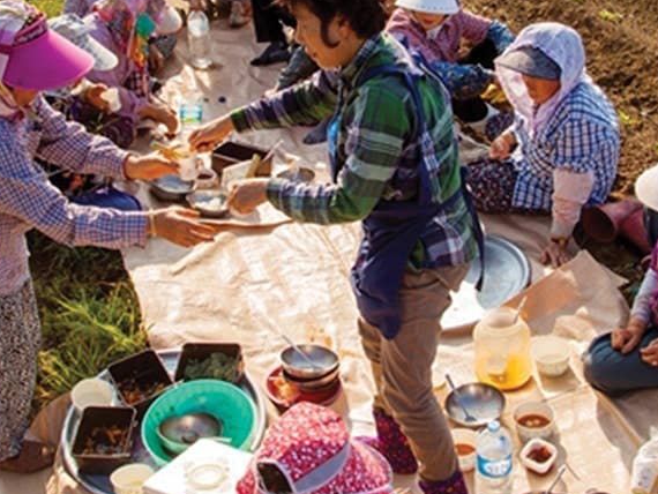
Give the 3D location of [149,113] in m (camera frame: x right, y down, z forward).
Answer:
(-1.01, -0.75, 6.18)

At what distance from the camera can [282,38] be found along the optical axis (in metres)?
7.16

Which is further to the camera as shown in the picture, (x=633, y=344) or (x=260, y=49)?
(x=260, y=49)

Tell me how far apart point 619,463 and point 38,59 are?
8.45 feet

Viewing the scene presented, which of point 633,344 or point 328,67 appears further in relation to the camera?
point 633,344

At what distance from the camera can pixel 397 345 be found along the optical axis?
344 cm

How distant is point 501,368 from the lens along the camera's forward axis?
14.8ft

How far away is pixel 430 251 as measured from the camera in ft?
10.8

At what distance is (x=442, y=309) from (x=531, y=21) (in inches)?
175

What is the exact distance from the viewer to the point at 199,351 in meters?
4.63

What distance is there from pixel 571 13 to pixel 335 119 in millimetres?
4334

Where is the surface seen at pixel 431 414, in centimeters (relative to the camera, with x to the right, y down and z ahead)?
(33, 55, 351)

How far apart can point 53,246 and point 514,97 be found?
2.46m

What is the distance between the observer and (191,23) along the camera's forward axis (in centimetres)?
715

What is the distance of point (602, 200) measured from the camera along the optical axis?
522 centimetres

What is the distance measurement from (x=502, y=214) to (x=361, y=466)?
310 cm

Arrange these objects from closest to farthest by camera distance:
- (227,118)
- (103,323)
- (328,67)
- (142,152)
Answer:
(328,67) < (227,118) < (103,323) < (142,152)

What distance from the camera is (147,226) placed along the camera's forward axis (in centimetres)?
373

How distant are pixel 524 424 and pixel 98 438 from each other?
1698 millimetres

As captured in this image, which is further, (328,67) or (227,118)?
(227,118)

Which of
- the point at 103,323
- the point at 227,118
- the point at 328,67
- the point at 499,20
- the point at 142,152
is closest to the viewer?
the point at 328,67

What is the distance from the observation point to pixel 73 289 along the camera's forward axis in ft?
17.6

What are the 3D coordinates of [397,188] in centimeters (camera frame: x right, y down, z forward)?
(21, -17, 323)
